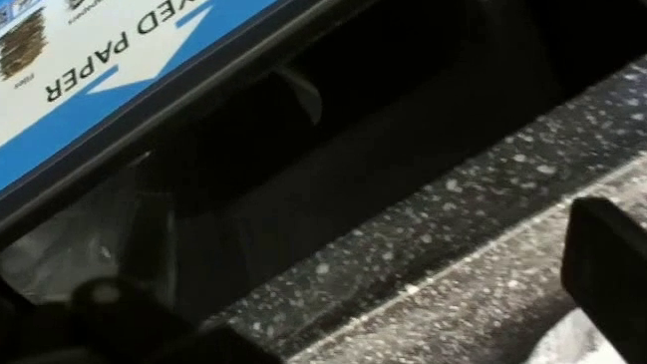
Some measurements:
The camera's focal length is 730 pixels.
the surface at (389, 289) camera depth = 27.5 cm
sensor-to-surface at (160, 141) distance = 41.4 cm
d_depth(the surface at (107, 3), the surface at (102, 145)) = 6.8 cm
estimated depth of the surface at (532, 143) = 28.0 cm
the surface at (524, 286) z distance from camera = 29.2 cm
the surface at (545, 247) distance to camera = 27.6 cm
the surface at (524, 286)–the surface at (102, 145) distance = 24.2 cm
